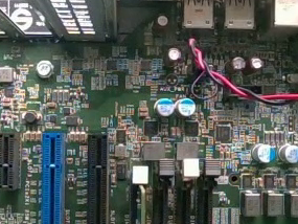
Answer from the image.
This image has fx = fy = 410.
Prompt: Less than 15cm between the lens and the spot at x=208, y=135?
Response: No

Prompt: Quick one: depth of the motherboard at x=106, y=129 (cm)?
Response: Estimated at 19.2cm.

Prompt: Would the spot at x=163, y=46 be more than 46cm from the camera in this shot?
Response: No

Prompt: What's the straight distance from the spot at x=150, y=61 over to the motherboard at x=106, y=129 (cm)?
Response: Best guess: 3.8cm.

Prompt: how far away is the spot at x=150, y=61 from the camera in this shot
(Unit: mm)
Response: The camera is 194mm from the spot at x=150, y=61.

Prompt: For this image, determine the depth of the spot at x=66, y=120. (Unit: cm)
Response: I'd estimate 19.0cm.

